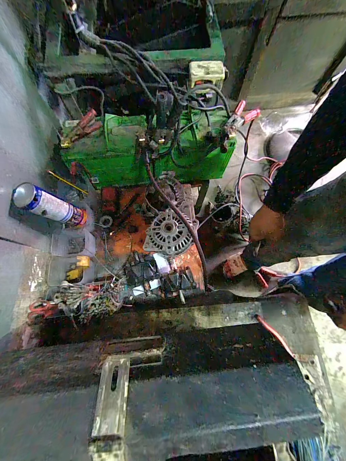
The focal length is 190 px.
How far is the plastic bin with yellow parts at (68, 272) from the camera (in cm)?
62.8
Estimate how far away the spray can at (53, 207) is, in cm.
54.2
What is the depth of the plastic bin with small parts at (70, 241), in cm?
65.2
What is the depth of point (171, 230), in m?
0.566
